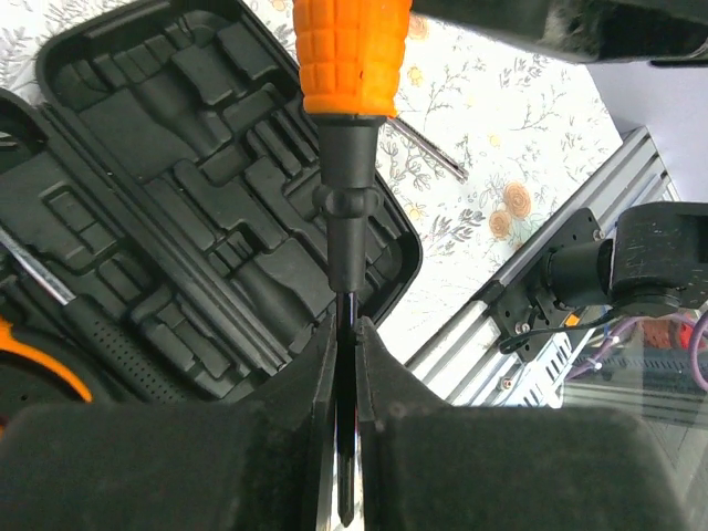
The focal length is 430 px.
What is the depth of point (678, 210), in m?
0.333
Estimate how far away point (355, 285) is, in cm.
10.9
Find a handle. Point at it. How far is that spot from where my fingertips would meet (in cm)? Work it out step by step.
Where the fingertips would meet: at (346, 325), depth ≈ 14.9 cm
Handle: at (349, 56), depth ≈ 8.5 cm
Ahead = object depth - fingertip depth = 8.5 - 14.9 = -6.4 cm
Right of the fingertips ≈ 0.2 cm
Down from the fingertips ≈ -6.1 cm
Straight-line distance = √(ahead² + right² + down²) = √((-6.4)² + 0.2² + (-6.1)²) = 8.8 cm
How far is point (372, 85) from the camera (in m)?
0.088
